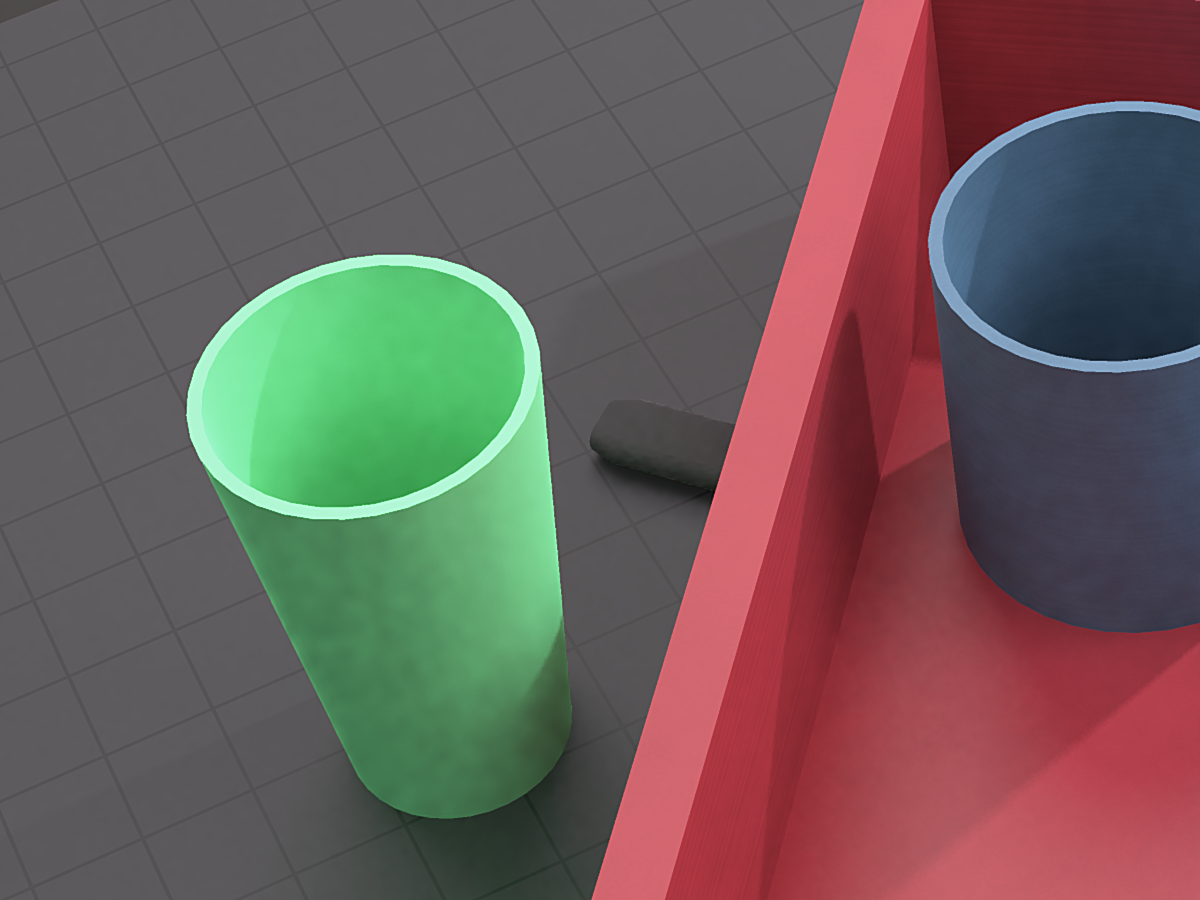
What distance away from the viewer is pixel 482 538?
756 mm

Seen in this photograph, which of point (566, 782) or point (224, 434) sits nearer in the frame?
point (224, 434)

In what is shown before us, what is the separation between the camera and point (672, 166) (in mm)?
955

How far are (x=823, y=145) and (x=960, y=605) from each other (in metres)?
0.107

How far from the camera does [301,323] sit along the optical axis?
78.8 centimetres

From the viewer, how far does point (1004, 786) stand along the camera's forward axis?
2.651ft

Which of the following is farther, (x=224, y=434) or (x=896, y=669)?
(x=896, y=669)

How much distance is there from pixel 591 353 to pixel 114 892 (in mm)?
181

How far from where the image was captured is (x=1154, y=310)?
0.864 metres

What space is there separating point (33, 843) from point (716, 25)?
292 millimetres

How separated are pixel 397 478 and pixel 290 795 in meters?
0.076

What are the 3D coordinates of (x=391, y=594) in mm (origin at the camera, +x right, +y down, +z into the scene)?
(-42, 29, 758)

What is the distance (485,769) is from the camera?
815mm

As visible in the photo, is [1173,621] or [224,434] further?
[1173,621]

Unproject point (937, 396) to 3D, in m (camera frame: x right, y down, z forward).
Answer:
(0.079, -0.012, 0.885)

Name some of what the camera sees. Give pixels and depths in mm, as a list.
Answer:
- plug [663,441]: 882 mm

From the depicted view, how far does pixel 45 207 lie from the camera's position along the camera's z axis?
0.979 m

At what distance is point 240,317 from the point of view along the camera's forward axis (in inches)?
30.66
